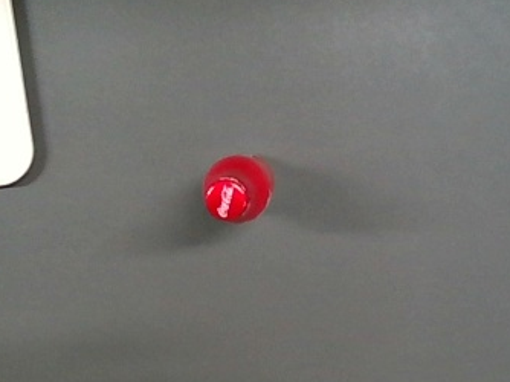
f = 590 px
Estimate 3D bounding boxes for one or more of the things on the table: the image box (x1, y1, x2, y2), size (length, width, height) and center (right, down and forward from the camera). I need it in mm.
- red bottle: [203, 154, 273, 223], [51, 45, 155], [-11, -4, 489] mm

